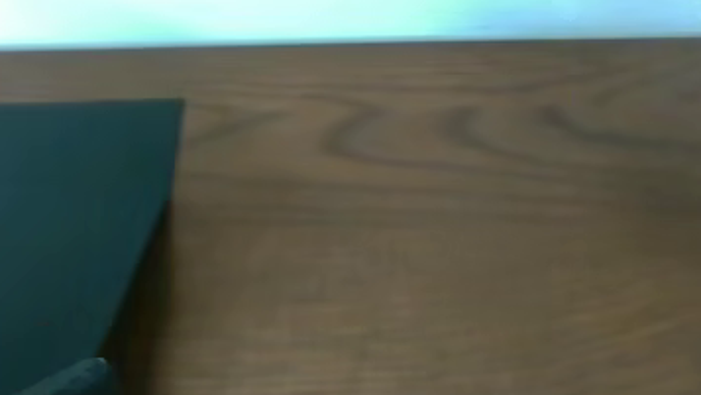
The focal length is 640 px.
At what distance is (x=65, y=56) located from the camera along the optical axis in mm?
547

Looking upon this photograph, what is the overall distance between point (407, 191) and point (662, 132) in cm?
19.9

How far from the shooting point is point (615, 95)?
0.47 meters

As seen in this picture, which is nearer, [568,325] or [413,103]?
[568,325]

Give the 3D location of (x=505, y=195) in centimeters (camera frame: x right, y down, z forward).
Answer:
(11.3, -0.2, 45.2)

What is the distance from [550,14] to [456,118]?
0.12 metres

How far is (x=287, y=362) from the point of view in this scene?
1.389 feet

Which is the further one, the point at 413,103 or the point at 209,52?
the point at 209,52

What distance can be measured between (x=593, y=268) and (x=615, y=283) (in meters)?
0.02

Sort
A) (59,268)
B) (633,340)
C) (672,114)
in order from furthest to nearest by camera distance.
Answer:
(672,114) → (59,268) → (633,340)

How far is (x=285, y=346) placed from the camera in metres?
0.43

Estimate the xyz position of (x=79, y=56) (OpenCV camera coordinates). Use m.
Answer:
(-0.221, -0.117, 0.546)

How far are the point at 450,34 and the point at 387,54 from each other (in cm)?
5.7

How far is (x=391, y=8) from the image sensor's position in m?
0.50

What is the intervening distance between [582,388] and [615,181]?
15.0 cm

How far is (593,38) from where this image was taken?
1.645 feet

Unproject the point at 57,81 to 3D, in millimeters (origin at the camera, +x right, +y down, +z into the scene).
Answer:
(-234, -94, 537)

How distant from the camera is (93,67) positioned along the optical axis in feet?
1.77

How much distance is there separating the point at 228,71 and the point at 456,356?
0.937 feet

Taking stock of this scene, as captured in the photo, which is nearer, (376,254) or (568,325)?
(568,325)

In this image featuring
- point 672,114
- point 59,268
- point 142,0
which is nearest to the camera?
point 59,268

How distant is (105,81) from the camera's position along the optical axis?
20.95 inches

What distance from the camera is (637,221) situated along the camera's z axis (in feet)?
1.42
